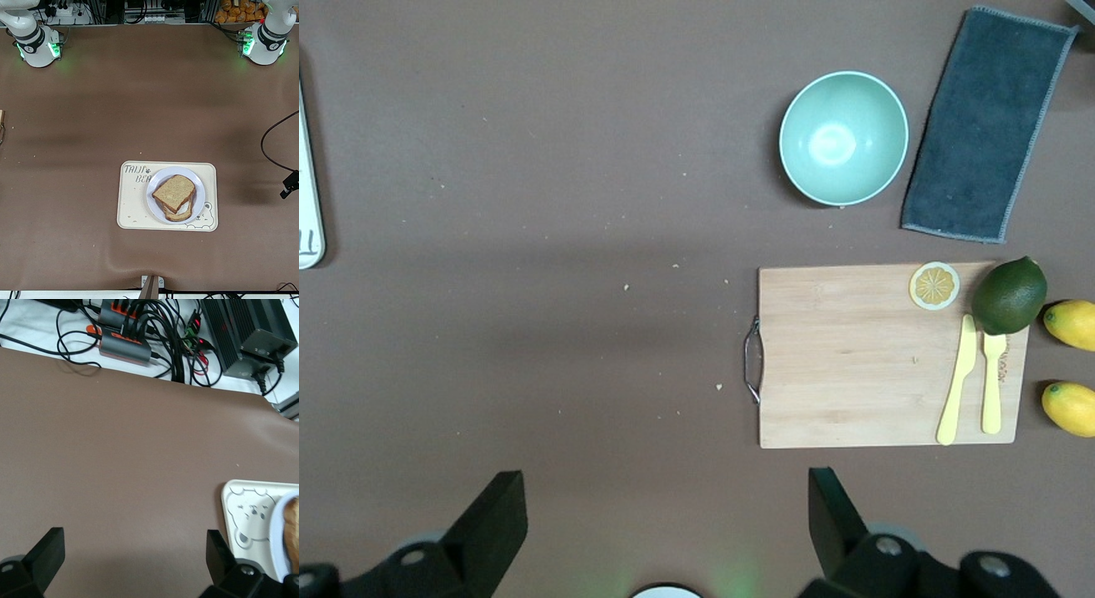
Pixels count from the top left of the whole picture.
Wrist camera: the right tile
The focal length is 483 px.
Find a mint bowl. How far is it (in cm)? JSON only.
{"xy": [843, 136], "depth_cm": 53.3}
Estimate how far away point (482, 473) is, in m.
0.656
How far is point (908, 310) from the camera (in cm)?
57.6
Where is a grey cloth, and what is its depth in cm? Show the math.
Location: (988, 119)
Endpoints: (929, 108), (1033, 144)
Apparent span = sqrt((1033 - 929)^2 + (144 - 108)^2) = 110 px
True span: about 12.6 cm
Distance = focal length * true span / apparent span = 483 * 12.6 / 110 = 55.3 cm
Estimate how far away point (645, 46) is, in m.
0.528
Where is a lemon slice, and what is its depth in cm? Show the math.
Location: (935, 284)
Endpoints: (909, 286), (958, 286)
Apparent span = 958 - 909 = 49 px
True span: about 5.9 cm
Distance = focal length * true span / apparent span = 483 * 5.9 / 49 = 58.2 cm
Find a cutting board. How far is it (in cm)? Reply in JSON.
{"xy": [859, 361], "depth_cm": 59.3}
